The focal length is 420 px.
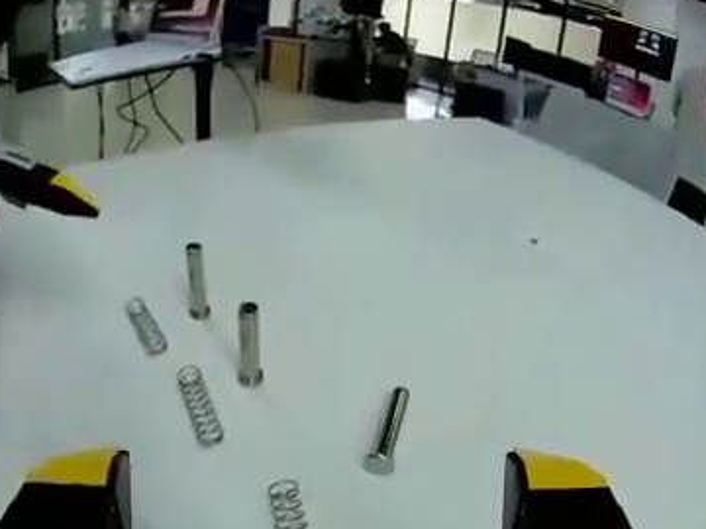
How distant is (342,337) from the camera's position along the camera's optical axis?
0.976 feet

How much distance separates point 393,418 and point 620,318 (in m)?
0.291

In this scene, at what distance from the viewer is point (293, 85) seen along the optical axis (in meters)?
4.879

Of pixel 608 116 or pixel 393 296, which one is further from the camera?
pixel 608 116

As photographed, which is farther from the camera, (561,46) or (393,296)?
(561,46)

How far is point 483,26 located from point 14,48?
6243 millimetres

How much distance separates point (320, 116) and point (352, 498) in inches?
159.91

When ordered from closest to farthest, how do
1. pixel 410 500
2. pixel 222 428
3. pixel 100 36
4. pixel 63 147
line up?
pixel 410 500, pixel 222 428, pixel 63 147, pixel 100 36

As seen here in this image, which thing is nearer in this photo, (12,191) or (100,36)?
(12,191)

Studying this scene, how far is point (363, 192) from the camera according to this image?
0.534 metres

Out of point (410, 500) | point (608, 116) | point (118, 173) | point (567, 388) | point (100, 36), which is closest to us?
point (410, 500)

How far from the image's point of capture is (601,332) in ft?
1.128

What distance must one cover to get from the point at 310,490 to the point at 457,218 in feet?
1.274

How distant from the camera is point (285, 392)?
0.812 ft

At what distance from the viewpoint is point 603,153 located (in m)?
0.950

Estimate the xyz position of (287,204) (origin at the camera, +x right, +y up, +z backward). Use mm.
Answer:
(-76, 70, -479)

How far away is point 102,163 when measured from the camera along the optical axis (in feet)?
1.794

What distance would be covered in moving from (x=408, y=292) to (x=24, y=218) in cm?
45.2

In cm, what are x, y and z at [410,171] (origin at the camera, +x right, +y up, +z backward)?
(9.1, 14.4, -63.1)

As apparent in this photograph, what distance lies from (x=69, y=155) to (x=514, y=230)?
2.761 metres

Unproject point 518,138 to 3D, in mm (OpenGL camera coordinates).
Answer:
(445, 333, -1008)

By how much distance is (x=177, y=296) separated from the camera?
312mm

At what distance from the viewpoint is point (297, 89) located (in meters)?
4.857
